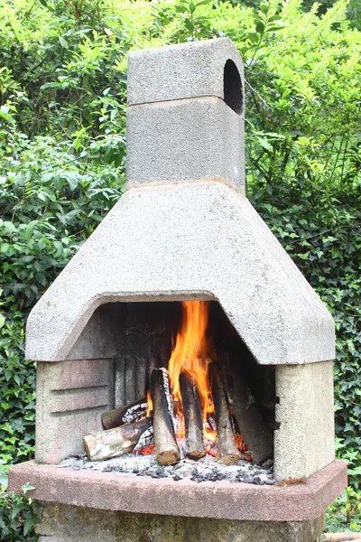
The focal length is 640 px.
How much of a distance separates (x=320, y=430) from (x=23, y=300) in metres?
2.34

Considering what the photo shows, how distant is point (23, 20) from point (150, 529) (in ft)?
15.8

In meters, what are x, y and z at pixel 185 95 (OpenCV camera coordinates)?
(0.03, -0.96, 3.48)

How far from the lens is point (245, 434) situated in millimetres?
3299

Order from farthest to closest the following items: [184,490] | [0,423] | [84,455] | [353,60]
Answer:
1. [353,60]
2. [0,423]
3. [84,455]
4. [184,490]

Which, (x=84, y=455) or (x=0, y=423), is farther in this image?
(x=0, y=423)

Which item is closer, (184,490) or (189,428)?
(184,490)

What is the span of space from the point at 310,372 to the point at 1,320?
185 centimetres

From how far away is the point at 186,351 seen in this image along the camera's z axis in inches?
151

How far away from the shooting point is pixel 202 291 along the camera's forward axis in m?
2.92

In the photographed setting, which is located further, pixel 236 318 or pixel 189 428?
pixel 189 428

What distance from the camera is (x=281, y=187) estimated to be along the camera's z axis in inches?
209

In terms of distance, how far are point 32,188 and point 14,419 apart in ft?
5.50

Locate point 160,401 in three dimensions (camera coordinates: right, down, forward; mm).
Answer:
(-112, 721, 3514)

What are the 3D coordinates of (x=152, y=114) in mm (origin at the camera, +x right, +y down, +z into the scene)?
(-159, -878, 3561)

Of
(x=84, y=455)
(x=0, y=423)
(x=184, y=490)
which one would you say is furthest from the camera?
(x=0, y=423)

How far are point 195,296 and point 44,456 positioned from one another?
1.13 m

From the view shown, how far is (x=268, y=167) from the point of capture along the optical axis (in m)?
5.37

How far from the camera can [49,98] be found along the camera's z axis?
5965 millimetres

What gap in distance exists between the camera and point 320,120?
5.27 m

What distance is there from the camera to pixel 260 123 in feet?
17.7

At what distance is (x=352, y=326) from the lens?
4.78 m

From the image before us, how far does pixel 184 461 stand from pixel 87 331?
2.89 feet
